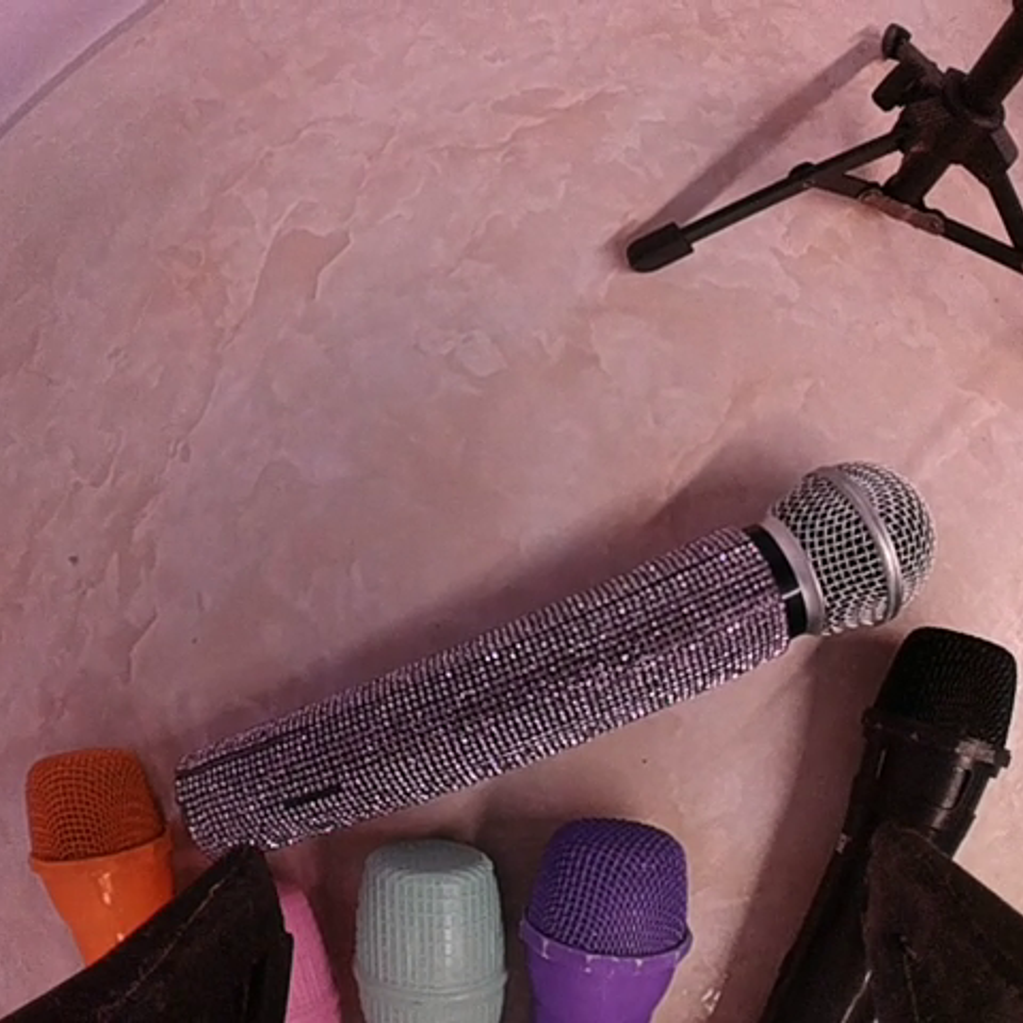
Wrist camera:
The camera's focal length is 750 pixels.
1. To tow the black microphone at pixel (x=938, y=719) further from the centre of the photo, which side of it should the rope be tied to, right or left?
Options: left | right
right
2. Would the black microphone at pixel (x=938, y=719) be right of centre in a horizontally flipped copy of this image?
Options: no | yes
no
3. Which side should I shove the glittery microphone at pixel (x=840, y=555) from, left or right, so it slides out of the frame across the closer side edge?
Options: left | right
left
